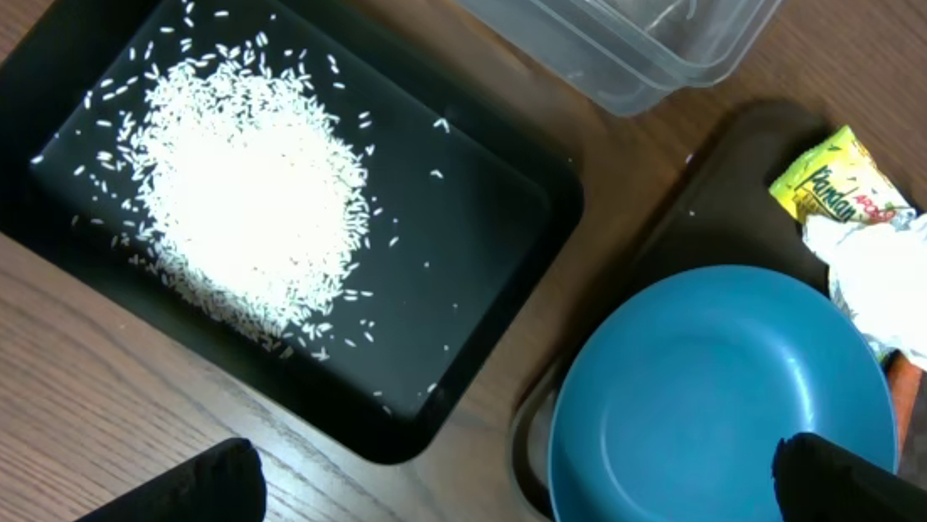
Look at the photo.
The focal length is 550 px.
1. Is a leftward sweep from the image centre the one that risks meeting the blue plate at x=725, y=364?
No
2. A vertical line starts at the photo's centre and slides sideways. To reach a side edge without ever crossing the blue plate at x=725, y=364, which way should it slide, left or right?
Left
